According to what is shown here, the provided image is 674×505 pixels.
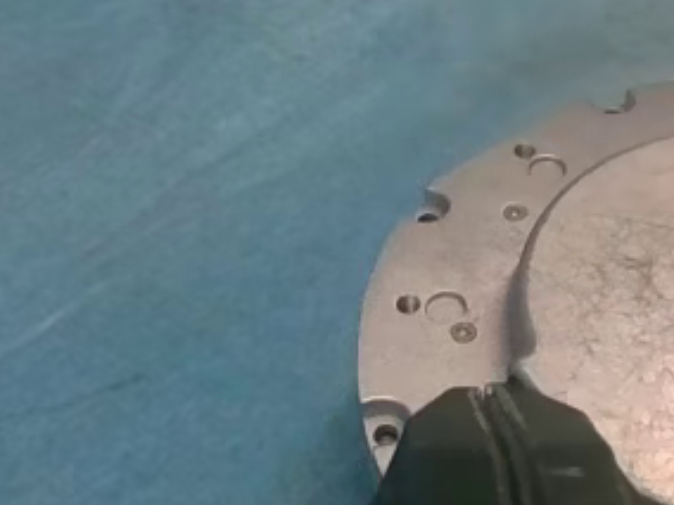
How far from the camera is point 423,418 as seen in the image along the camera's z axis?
8.9 centimetres

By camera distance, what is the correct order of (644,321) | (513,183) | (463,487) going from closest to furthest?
(463,487)
(644,321)
(513,183)

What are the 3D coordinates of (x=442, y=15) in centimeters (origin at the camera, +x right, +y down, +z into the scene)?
(2.9, -6.3, 25.6)

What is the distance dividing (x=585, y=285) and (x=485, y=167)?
0.033m

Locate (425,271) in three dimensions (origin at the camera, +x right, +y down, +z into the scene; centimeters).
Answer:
(1.2, 0.3, 12.6)

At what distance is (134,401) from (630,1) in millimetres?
183

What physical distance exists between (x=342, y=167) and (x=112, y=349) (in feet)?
0.219

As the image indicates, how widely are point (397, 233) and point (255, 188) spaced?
7.0 cm

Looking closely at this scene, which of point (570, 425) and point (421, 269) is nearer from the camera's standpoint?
point (570, 425)

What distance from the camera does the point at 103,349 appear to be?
0.532 ft

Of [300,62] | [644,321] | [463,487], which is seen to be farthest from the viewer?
[300,62]

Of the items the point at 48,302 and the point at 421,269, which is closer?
the point at 421,269

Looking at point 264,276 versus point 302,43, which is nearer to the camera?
point 264,276

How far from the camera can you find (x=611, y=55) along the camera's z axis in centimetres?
23.9

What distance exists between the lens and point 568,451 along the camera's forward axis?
0.079 meters

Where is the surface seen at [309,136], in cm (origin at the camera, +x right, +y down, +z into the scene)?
(-0.6, -2.5, 21.2)

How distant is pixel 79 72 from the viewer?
0.230 meters

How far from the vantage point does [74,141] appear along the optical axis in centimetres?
20.9

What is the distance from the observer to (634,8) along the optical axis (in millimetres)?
258

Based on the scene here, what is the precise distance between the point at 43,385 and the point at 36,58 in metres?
0.108

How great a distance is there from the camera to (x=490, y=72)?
233 millimetres

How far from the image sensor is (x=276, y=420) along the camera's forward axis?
0.150 m

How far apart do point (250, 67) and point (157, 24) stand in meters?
0.032
